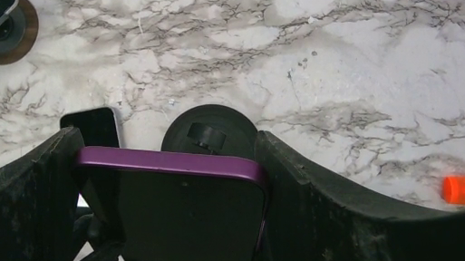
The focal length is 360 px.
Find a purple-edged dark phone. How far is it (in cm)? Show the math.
Position in the image: (181, 227)
Opposite edges: (95, 215), (262, 228)
Size in pixels = sqrt((262 - 95)**2 + (228 - 215)**2) = 168 px
True size ~ 7.1 cm
Depth = focal length * true size / size in pixels = 360 * 7.1 / 168 = 15.2 cm
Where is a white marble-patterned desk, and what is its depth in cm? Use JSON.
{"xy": [299, 10], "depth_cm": 39.2}
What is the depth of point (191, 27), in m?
0.411
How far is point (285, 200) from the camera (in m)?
0.105
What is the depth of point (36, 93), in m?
0.436
